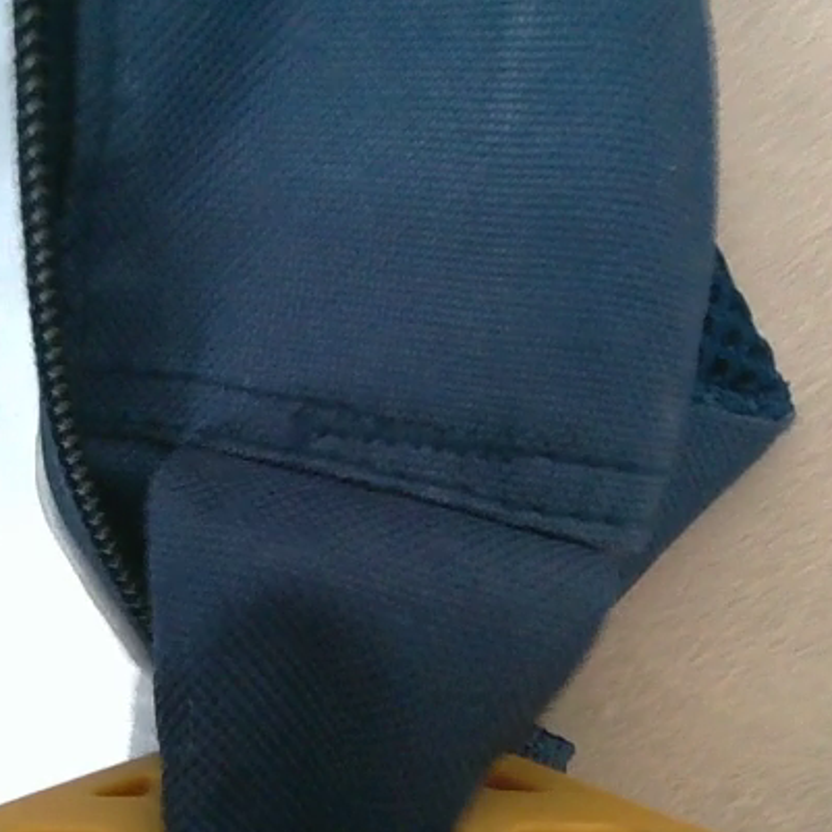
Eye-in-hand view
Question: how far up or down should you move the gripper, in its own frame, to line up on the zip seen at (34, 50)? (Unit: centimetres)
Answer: 7.4 centimetres up.

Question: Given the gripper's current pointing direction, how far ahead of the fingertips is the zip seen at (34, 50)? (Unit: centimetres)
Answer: About 0.7 centimetres.

